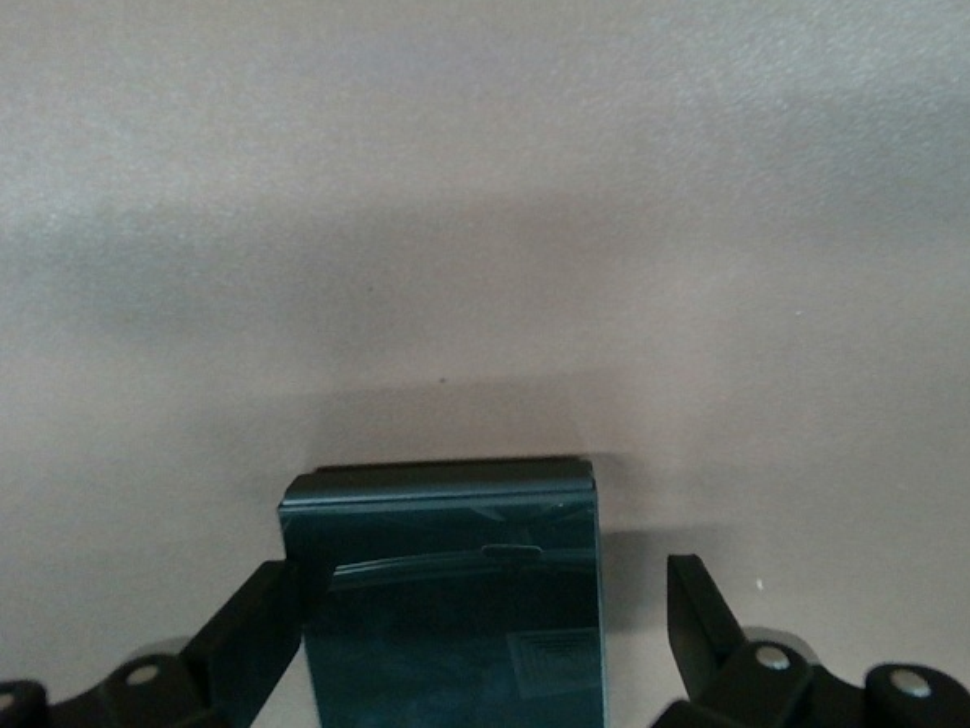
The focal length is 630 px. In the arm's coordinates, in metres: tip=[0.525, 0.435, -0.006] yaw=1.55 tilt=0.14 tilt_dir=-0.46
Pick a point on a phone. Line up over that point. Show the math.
Phone: at (448, 600)
Spot straight below the gripper: (483, 569)
Offset right in the picture ≈ -0.005 m
Offset up in the picture ≈ 0.008 m (measured in the arm's xy plane; from this camera angle, the point appears below the landing spot)
Picture right, in the arm's axes = (cos(yaw), sin(yaw)) = (cos(1.55), sin(1.55)) = (0.021, 1.000)
Picture up, in the arm's axes = (-sin(yaw), cos(yaw)) = (-1.000, 0.021)
Move = offset right × picture right + offset up × picture up = -0.005 × (0.021, 1.000) + 0.008 × (-1.000, 0.021) = (-0.008, -0.005) m
Goal = tip + move = (0.525, 0.435) + (-0.008, -0.005) = (0.517, 0.430) m
Length of the move = √((-0.008)² + (-0.005)²) = 0.009 m
Lined up to begin with (within 0.02 m)? 0.009 < 0.02, so yes
